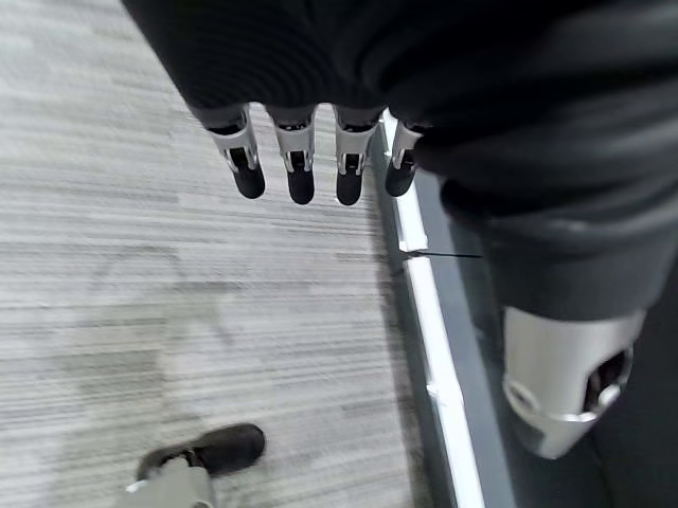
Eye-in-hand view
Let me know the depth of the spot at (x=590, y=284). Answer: 1.9 inches
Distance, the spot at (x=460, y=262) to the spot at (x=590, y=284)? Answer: 24.8 inches
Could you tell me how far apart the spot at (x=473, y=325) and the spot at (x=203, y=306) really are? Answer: 19.6 inches
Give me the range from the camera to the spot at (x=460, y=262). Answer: 25.6 inches
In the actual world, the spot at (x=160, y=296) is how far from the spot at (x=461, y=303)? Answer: 21.5 inches
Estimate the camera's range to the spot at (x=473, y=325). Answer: 24.2 inches
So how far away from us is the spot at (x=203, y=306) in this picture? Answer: 24.0 inches
